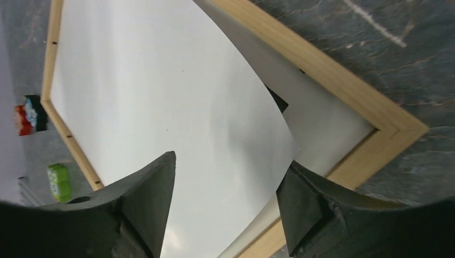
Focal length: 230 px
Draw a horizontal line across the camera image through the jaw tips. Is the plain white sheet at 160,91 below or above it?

above

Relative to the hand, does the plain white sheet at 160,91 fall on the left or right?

left

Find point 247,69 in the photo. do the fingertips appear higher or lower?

lower

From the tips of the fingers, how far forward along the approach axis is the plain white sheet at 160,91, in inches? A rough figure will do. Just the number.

4

